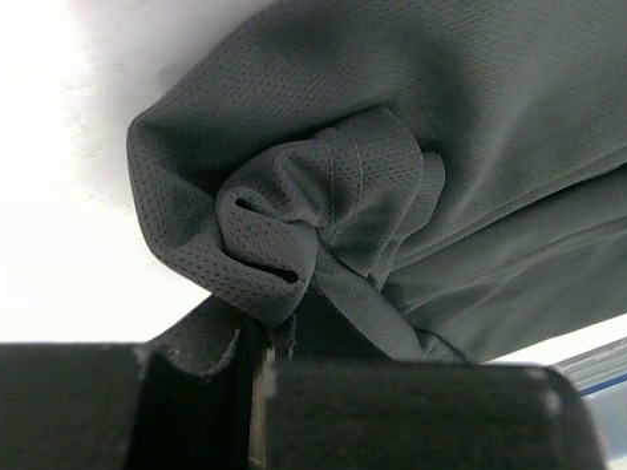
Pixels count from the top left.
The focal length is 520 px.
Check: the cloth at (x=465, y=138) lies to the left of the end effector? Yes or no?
no
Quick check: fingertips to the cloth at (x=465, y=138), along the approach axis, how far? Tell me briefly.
About 1.1 centimeters, forward only.
